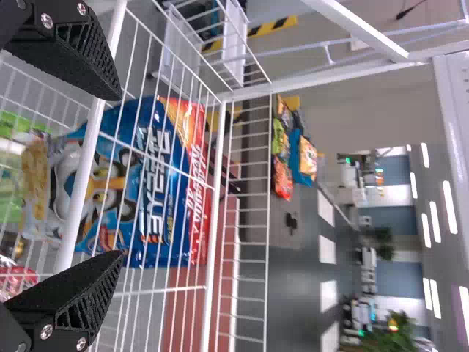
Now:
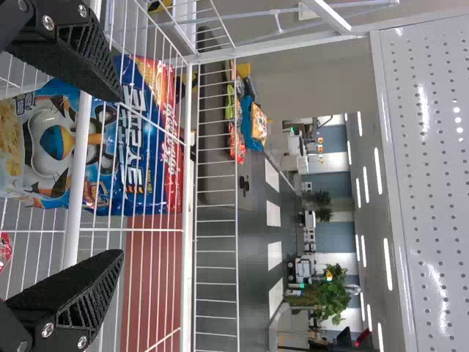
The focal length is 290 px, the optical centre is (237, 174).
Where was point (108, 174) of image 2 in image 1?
[127, 221]
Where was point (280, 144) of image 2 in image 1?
[334, 176]
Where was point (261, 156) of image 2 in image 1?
[313, 188]
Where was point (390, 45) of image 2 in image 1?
[462, 72]
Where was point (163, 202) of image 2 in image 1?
[183, 252]
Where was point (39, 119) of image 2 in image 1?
[66, 162]
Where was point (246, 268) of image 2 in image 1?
[294, 309]
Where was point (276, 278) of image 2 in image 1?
[330, 321]
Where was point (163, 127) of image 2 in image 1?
[187, 171]
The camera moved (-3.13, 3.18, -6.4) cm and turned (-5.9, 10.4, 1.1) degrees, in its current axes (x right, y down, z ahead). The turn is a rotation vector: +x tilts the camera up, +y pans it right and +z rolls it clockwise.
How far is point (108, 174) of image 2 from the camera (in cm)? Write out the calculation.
Same point in image 1: (127, 221)
Lens distortion: small
Without the rotation = (127, 221) rotated by (5.9, -10.4, -1.1) degrees = (64, 196)
Parallax in x = 64 - 108 = -44 px
Pixels from centre = 64 - 237 = -173 px
Depth = (focal length * move right - pixels from centre * move ahead) / parallax = (290 * (-3.13) - (-173) * (-6.4)) / (-44) = (-907.7 - 1107.2) / (-44) = -2014.9 / (-44) = 45.8 cm
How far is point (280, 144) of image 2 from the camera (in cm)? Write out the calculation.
Same point in image 1: (334, 176)
Lens distortion: small
Without the rotation = (334, 176) rotated by (5.9, -10.4, -1.1) degrees = (278, 145)
Parallax in x = 278 - 280 = -2 px, too small to triangulate
Depth by eye ~ 622.9 cm
